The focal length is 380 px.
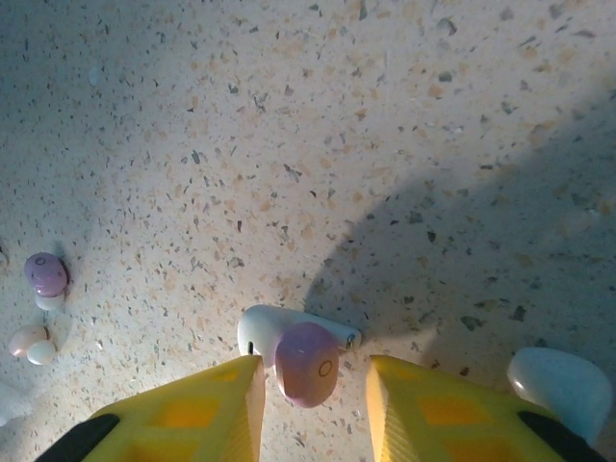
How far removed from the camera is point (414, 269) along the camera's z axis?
90 millimetres

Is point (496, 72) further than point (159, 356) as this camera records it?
No

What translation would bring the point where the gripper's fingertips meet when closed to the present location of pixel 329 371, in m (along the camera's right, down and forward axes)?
(0.004, 0.000, 0.002)

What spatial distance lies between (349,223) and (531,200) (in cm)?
4.1

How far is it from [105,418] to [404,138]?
0.082 metres

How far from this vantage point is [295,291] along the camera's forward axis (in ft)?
0.359

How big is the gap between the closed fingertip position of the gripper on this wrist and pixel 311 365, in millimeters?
4

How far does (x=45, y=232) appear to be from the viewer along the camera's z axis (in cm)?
19.3

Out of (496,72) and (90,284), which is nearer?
(496,72)

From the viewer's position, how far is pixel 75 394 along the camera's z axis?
191 millimetres

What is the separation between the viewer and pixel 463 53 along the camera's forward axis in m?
0.080

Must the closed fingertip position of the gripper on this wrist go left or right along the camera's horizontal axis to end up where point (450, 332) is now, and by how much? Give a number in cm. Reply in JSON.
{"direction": "right", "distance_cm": 3.1}

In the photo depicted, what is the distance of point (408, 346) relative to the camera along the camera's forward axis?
92 mm

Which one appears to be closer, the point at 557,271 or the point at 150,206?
the point at 557,271

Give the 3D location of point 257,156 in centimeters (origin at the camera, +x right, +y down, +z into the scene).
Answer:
(-1.6, -2.3, 11.3)

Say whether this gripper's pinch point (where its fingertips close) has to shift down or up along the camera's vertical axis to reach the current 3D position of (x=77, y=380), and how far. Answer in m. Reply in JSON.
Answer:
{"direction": "down", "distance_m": 0.039}

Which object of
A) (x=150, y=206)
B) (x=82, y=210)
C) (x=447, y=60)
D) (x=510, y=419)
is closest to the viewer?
(x=510, y=419)

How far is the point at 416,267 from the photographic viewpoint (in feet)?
0.294

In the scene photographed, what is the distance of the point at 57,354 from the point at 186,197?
0.448ft

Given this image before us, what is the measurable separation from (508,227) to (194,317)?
0.344 feet

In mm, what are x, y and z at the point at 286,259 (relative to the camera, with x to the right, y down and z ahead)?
(-7, 7, 110)

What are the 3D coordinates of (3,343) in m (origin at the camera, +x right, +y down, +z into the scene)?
(-0.196, 0.069, 0.239)

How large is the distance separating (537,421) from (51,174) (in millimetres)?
214

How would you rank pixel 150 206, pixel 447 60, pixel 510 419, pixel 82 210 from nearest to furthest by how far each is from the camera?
pixel 510 419 → pixel 447 60 → pixel 150 206 → pixel 82 210

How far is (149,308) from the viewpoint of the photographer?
149 millimetres

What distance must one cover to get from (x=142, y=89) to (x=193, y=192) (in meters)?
0.047

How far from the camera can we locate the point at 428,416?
71 mm
